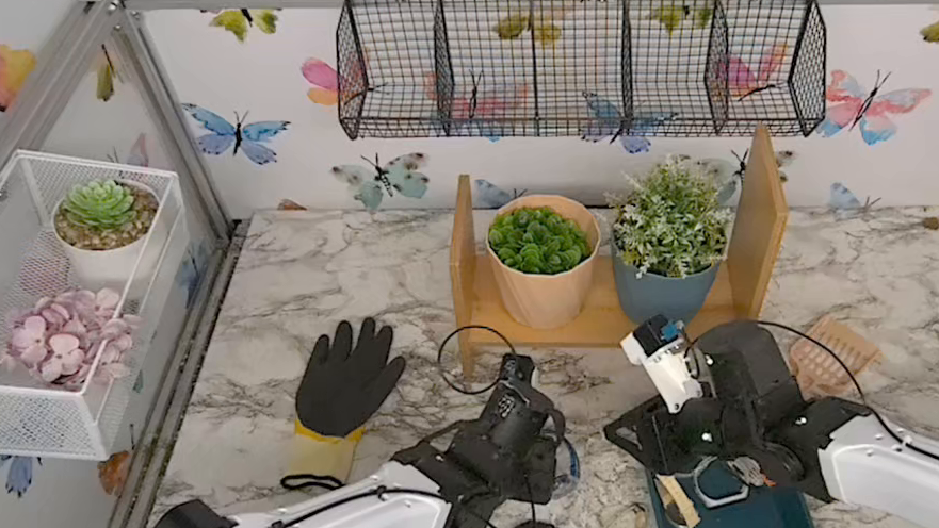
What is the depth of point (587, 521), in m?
0.929
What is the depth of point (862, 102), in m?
1.124
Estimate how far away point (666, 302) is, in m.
1.026
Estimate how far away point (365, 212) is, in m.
1.250
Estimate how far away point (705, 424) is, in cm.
75.7
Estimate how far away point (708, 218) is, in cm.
89.4
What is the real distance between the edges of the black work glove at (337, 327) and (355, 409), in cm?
13.1
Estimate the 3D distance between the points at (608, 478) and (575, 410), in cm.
9.9
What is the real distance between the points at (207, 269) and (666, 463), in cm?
82.7
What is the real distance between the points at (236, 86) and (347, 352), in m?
0.386
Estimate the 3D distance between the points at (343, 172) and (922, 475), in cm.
93.0
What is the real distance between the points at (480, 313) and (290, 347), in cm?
27.5
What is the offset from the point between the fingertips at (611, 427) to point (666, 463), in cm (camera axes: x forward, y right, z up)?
-9.9, 4.7, -1.9
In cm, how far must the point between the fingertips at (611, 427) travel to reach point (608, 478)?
12.8
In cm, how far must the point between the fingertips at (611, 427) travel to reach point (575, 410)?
15.6
